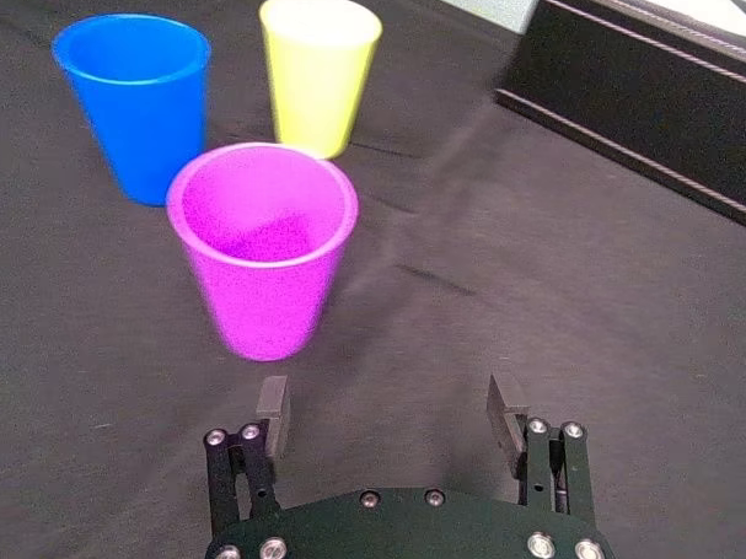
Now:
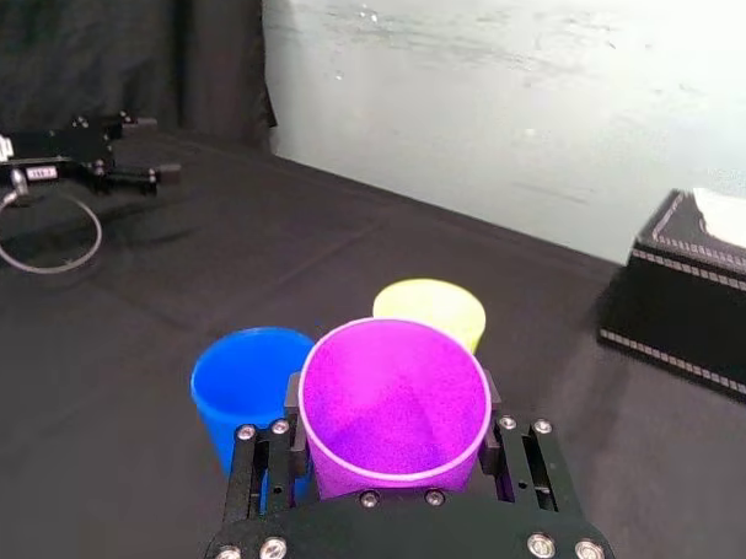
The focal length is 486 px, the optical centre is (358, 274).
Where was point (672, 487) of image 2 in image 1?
[528, 209]
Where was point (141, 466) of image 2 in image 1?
[24, 166]
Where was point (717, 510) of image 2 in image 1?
[558, 225]
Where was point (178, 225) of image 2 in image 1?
out of view
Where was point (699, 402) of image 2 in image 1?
[571, 153]
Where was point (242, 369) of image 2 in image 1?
[122, 58]
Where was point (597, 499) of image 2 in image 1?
[464, 213]
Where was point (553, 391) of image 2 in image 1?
[444, 134]
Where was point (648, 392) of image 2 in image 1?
[529, 142]
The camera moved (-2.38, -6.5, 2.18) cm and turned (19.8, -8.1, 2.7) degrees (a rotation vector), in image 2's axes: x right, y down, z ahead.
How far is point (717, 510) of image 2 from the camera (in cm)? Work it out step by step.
Match in image 1: (558, 225)
Lens distortion: small
Corrected for the turn = (558, 225) rotated by (-19.8, 8.1, -2.7) degrees = (652, 386)
Parallax in y = 386 − 510 = -124 px
Pixels from centre = 386 − 274 = 112 px
Depth = (focal length × move down − pixels from centre × move ahead) / parallax = (486 × (-6.5) − 112 × 2.18) / (-124) = (-3159 − 244.16) / (-124) = -3403.16 / (-124) = 27.4 cm
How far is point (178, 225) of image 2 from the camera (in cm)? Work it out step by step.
Match in image 1: out of view, so can't triangulate
Depth ≈ 54.5 cm
